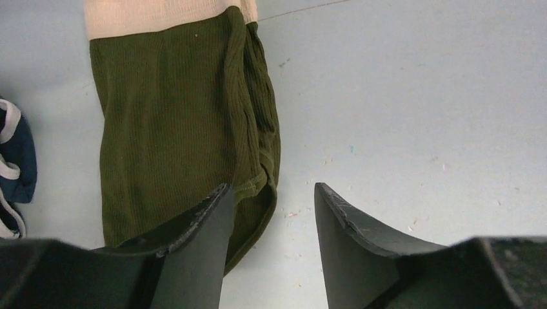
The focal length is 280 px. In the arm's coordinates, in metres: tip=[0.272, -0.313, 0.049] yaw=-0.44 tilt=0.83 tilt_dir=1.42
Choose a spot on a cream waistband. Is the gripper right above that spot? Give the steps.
Cream waistband: at (117, 17)
Where the gripper would land: (290, 178)
Offset right in the image ≈ -0.120 m
Offset up in the image ≈ 0.112 m
Image right, in the arm's axes = (cos(yaw), sin(yaw)) = (cos(-0.44), sin(-0.44)) = (0.905, -0.426)
Image up, in the arm's axes = (-sin(yaw), cos(yaw)) = (0.426, 0.905)
Move = offset right × image right + offset up × image up = -0.120 × (0.905, -0.426) + 0.112 × (0.426, 0.905) = (-0.061, 0.152) m
Target = tip + move = (0.272, -0.313) + (-0.061, 0.152) = (0.211, -0.161) m
Length of the move = √((-0.061)² + 0.152²) = 0.164 m
Lined up (within 0.02 m)? 0.164 ≥ 0.02, so no
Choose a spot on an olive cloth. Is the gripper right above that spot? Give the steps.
Olive cloth: at (190, 135)
Where the gripper would land: (290, 178)
Offset right in the image ≈ -0.068 m
Offset up in the image ≈ 0.029 m
Image right, in the arm's axes = (cos(yaw), sin(yaw)) = (cos(-0.44), sin(-0.44)) = (0.905, -0.426)
Image up, in the arm's axes = (-sin(yaw), cos(yaw)) = (0.426, 0.905)
Move = offset right × image right + offset up × image up = -0.068 × (0.905, -0.426) + 0.029 × (0.426, 0.905) = (-0.049, 0.055) m
Target = tip + move = (0.272, -0.313) + (-0.049, 0.055) = (0.223, -0.258) m
Length of the move = √((-0.049)² + 0.055²) = 0.074 m
Lined up (within 0.02 m)? 0.074 ≥ 0.02, so no
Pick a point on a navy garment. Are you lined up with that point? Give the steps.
Navy garment: at (17, 158)
Where the gripper would land: (290, 178)
Offset right in the image ≈ -0.237 m
Offset up in the image ≈ 0.010 m
Image right, in the arm's axes = (cos(yaw), sin(yaw)) = (cos(-0.44), sin(-0.44)) = (0.905, -0.426)
Image up, in the arm's axes = (-sin(yaw), cos(yaw)) = (0.426, 0.905)
Move = offset right × image right + offset up × image up = -0.237 × (0.905, -0.426) + 0.010 × (0.426, 0.905) = (-0.210, 0.110) m
Target = tip + move = (0.272, -0.313) + (-0.210, 0.110) = (0.062, -0.203) m
Length of the move = √((-0.210)² + 0.110²) = 0.237 m
Lined up (within 0.02 m)? 0.237 ≥ 0.02, so no
